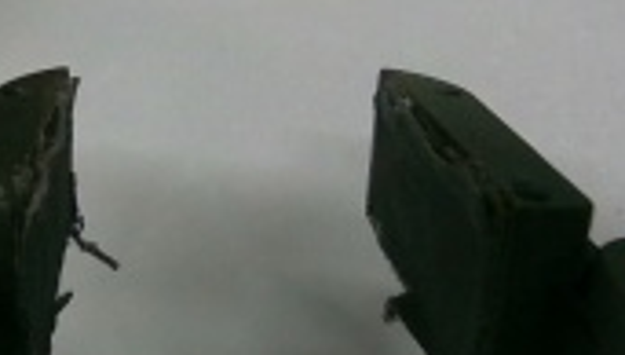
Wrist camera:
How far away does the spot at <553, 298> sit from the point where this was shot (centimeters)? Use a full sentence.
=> Relative to the camera, the spot at <553, 298> sits at a depth of 7.6 centimeters.
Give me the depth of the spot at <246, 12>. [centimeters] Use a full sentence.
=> The distance between the lens and the spot at <246, 12> is 16.0 centimeters.
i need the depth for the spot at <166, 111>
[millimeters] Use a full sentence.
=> The distance between the lens and the spot at <166, 111> is 148 millimeters.
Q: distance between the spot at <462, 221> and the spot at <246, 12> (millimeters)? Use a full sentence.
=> The distance of the spot at <462, 221> from the spot at <246, 12> is about 94 millimeters.
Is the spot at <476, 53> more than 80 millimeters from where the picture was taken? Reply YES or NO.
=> YES
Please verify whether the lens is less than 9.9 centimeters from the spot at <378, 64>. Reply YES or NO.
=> NO
